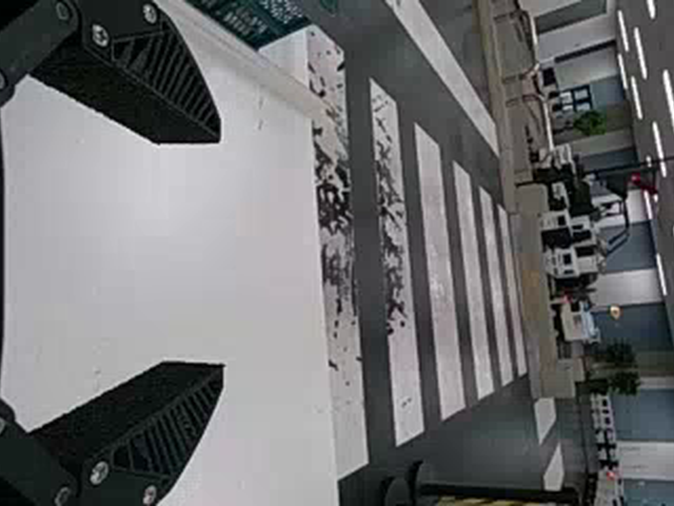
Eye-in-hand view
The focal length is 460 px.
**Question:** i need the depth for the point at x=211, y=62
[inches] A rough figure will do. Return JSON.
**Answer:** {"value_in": 26}

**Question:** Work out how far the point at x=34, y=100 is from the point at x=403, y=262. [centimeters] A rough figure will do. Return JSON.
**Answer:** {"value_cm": 262}

